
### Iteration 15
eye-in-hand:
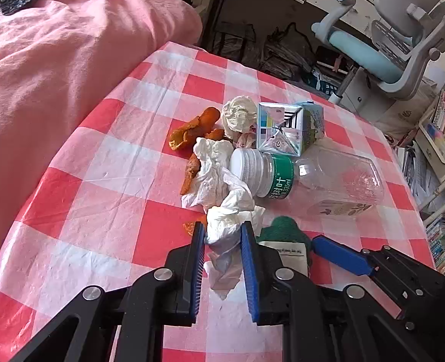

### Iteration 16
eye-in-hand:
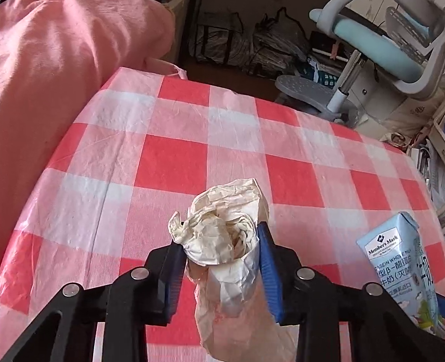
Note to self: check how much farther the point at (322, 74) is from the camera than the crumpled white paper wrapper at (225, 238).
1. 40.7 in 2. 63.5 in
1
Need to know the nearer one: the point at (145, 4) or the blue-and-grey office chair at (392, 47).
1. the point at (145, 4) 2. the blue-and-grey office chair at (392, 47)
1
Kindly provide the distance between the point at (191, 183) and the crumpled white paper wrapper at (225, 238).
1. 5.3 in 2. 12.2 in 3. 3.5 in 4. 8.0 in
3
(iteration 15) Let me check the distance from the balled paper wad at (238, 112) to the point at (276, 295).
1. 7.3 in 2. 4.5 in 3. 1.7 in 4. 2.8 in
1
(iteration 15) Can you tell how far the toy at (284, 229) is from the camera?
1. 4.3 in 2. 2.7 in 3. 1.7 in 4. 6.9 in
4
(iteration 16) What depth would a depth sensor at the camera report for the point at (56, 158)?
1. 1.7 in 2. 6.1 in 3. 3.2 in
2
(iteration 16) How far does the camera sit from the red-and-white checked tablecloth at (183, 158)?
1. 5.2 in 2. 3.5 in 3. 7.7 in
3
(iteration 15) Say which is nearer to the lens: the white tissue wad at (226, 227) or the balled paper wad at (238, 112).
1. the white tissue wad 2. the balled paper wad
1
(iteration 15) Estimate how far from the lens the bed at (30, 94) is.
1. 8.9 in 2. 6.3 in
2
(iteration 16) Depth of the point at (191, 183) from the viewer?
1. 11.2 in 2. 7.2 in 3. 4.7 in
2
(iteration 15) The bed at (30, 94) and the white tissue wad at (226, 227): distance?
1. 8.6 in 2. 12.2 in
1
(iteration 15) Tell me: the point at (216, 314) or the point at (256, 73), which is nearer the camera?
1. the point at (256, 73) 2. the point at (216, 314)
2
